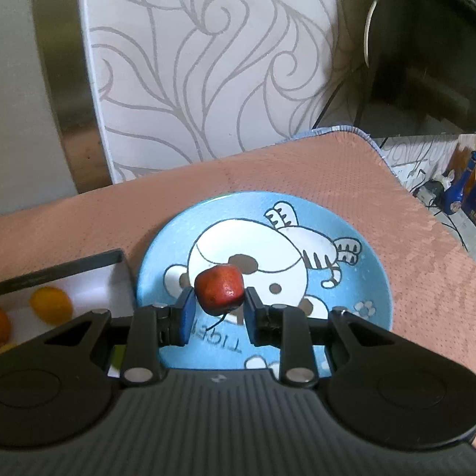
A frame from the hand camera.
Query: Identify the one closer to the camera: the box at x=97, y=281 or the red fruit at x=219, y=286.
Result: red fruit
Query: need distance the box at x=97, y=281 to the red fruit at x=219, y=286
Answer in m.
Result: 0.128
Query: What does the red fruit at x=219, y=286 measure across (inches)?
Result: 1.0
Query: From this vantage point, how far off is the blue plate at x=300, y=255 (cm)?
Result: 24.6
